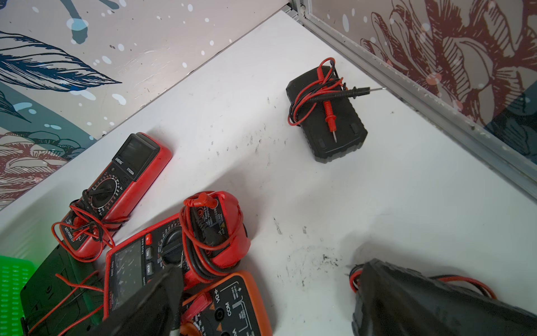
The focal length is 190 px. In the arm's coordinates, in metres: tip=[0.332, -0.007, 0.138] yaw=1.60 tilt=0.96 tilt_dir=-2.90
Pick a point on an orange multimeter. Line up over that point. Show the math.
Orange multimeter: pixel (224, 310)
Spot straight below the gripper: (303, 271)
Gap right in the image ≈ -0.076 m
Gap up in the image ≈ -0.033 m
Image right, in the arm's axes = (cos(yaw), sin(yaw)) = (cos(1.60), sin(1.60)) = (-0.029, 1.000)
Image up, in the arm's axes = (-sin(yaw), cos(yaw)) = (-1.000, -0.029)
Move = gap right × image right + gap up × image up = -0.076 × (-0.029, 1.000) + (-0.033) × (-1.000, -0.029) = (0.035, -0.075) m
Target = tip + move = (0.332, -0.007) + (0.035, -0.075) = (0.367, -0.082) m
Distance to move = √(0.035² + (-0.075)²) = 0.083 m
Already lined up (within 0.02 m)? 0.083 ≥ 0.02, so no
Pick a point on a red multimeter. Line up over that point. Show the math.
Red multimeter: pixel (96, 217)
Spot straight below the gripper: (303, 271)
Gap right in the image ≈ -0.268 m
Gap up in the image ≈ 0.056 m
Image right, in the arm's axes = (cos(yaw), sin(yaw)) = (cos(1.60), sin(1.60)) = (-0.029, 1.000)
Image up, in the arm's axes = (-sin(yaw), cos(yaw)) = (-1.000, -0.029)
Move = gap right × image right + gap up × image up = -0.268 × (-0.029, 1.000) + 0.056 × (-1.000, -0.029) = (-0.048, -0.270) m
Target = tip + move = (0.332, -0.007) + (-0.048, -0.270) = (0.284, -0.277) m
Distance to move = √((-0.048)² + (-0.270)²) = 0.274 m
Already lined up (within 0.02 m)? 0.274 ≥ 0.02, so no
